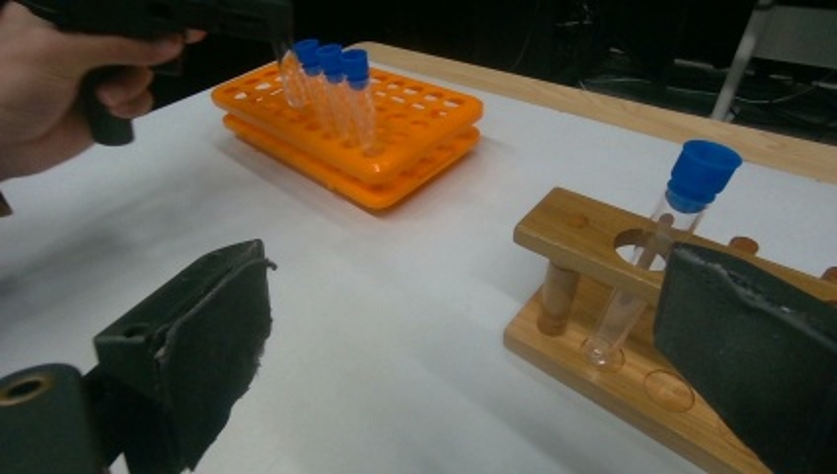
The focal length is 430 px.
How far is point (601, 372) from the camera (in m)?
0.196
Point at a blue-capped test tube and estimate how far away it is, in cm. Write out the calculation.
Location: (356, 58)
Edge pixels: (353, 49), (367, 155)
Size in the image = sqrt((367 - 353)^2 + (155 - 49)^2) = 107 px
Physical size ≈ 6.7 cm
Distance = focal length * physical size / size in the image = 430 * 6.7 / 107 = 26.9 cm
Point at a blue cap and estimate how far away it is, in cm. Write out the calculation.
Location: (707, 162)
Edge pixels: (676, 208), (718, 144)
Size in the image = sqrt((718 - 676)^2 + (208 - 144)^2) = 77 px
Physical size ≈ 2.3 cm
Distance = focal length * physical size / size in the image = 430 * 2.3 / 77 = 12.8 cm
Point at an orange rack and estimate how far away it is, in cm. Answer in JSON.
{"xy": [429, 113], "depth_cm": 33.6}
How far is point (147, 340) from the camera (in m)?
0.057
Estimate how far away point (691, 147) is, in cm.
13.1
